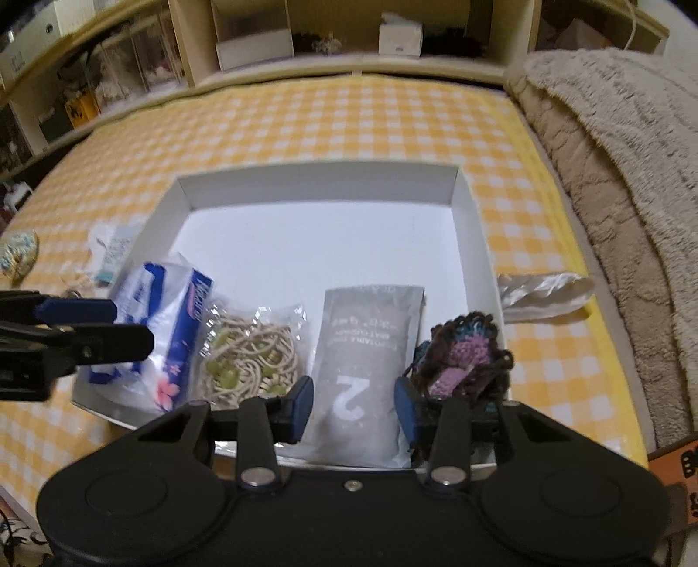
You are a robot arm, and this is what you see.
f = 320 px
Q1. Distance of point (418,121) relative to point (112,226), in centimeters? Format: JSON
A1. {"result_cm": 46.4}

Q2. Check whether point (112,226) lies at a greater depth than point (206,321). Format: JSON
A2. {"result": true}

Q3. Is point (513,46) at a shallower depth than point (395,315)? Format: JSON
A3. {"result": false}

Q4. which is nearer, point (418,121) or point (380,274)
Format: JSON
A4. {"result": "point (380,274)"}

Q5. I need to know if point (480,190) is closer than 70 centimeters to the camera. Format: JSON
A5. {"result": true}

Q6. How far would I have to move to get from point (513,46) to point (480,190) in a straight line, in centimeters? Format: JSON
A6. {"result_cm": 47.4}

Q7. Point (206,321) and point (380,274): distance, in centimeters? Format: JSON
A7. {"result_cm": 15.2}

